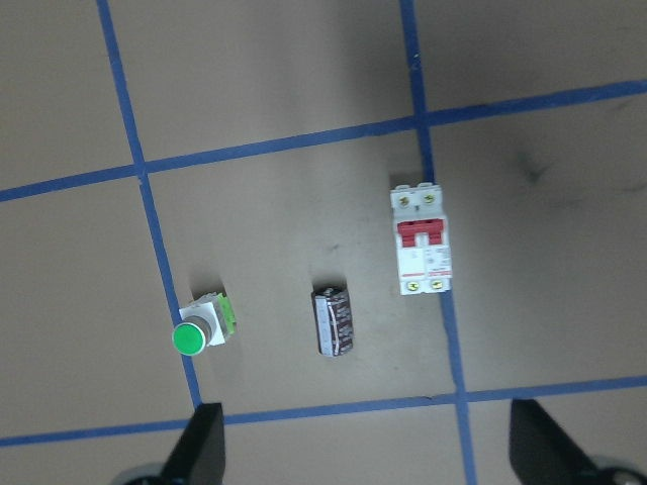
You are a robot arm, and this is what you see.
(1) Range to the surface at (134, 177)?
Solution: 418 mm
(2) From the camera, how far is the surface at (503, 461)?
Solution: 429 mm
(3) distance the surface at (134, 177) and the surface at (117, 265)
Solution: 86 mm
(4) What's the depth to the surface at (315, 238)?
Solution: 407 mm
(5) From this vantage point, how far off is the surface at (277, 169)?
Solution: 399 mm
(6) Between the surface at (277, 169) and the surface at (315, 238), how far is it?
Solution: 68 mm
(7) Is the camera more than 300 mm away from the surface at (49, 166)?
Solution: yes
